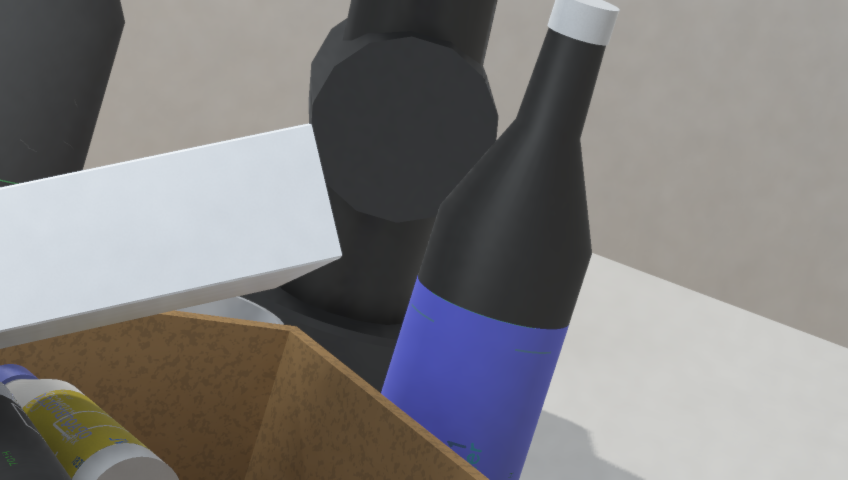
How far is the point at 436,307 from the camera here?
1623 mm

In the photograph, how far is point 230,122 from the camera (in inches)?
170.58

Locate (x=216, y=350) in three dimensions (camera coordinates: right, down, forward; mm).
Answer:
(-95, 51, 1585)

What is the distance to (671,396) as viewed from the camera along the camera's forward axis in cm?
218.9

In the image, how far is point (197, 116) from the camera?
4311 millimetres

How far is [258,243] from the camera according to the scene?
4.418 feet

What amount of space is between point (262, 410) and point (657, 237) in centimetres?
308.1

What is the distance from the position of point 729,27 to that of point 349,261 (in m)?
2.666

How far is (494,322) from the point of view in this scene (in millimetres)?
1613

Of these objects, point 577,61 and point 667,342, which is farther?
point 667,342

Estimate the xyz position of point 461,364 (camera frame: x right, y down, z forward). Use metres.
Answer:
(0.018, 0.058, 1.618)

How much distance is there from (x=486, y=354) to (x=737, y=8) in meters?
3.025

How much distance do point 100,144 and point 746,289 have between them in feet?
3.259

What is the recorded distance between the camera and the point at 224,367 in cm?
159.0

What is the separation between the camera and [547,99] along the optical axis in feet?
5.289

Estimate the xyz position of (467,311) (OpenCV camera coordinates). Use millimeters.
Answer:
(20, 33, 1614)

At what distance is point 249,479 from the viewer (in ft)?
5.296

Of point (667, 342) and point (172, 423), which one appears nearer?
point (172, 423)

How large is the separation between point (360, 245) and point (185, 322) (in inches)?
16.62

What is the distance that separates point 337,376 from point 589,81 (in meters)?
0.187
